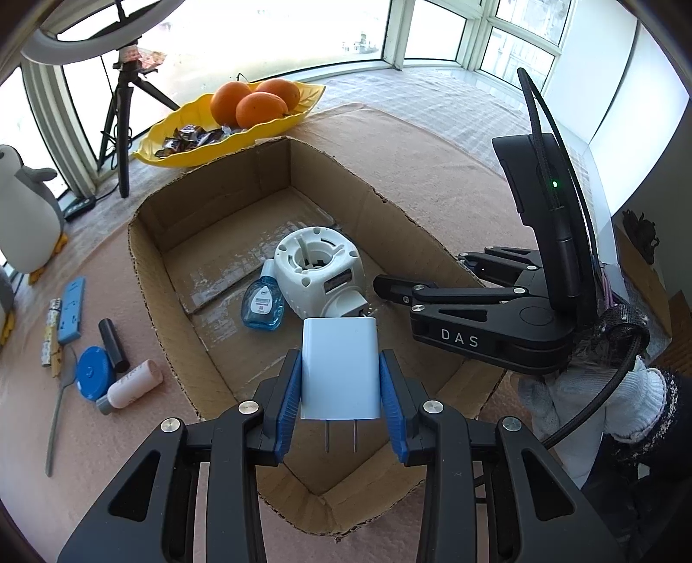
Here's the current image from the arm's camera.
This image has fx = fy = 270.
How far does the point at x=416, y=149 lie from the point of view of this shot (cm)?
33.9 cm
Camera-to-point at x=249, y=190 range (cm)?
24.2 cm
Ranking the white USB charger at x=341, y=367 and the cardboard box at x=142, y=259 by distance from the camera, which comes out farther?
the cardboard box
